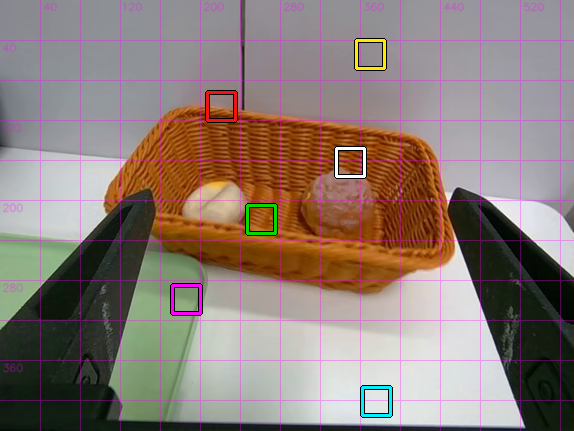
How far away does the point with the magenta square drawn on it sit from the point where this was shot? Roughly 365 millimeters
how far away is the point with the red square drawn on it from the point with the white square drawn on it Roughly 162 millimeters
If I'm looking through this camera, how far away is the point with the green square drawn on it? Roughly 430 millimeters
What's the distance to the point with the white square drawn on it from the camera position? Roughly 448 millimeters
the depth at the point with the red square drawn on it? Roughly 453 millimeters
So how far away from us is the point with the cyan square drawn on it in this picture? Roughly 311 millimeters
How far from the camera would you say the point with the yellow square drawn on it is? Roughly 405 millimeters
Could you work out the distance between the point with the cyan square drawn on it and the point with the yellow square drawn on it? Roughly 326 millimeters
